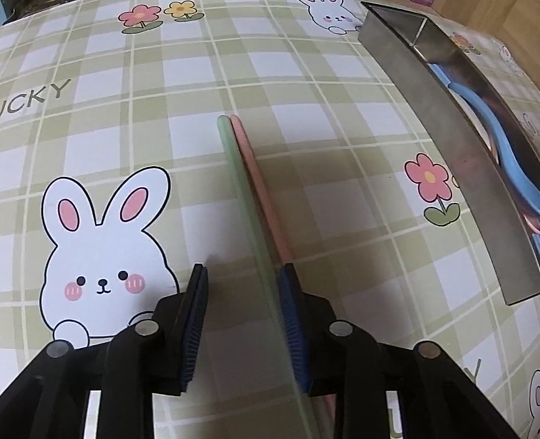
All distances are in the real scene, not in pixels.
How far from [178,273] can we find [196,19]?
22.4 cm

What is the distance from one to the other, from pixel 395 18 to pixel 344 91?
5.18 inches

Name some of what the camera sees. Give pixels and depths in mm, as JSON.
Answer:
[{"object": "tray", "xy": [438, 142], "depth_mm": 199}, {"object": "green chopstick", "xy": [243, 187], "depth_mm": 155}, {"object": "checked bunny tablecloth", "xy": [96, 64], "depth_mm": 178}]

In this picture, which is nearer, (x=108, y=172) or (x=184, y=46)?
(x=108, y=172)

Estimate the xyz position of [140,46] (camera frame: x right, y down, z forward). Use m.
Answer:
(-0.101, -0.136, 0.193)

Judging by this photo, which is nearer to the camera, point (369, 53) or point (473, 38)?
point (369, 53)

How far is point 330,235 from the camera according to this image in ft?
0.50

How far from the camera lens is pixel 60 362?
57 millimetres

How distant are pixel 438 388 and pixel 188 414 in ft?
0.32

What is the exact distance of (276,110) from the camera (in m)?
0.18

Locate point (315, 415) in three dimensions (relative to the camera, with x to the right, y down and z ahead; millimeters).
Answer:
(23, 89, 114)

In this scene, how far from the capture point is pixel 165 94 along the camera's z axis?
0.573 ft

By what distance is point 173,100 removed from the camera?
0.17 metres

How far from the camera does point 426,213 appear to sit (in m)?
0.17

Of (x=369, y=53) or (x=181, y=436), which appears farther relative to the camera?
(x=369, y=53)

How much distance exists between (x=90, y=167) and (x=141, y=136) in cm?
3.5

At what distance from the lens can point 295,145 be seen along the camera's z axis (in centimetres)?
17.4

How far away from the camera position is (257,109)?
7.15 inches
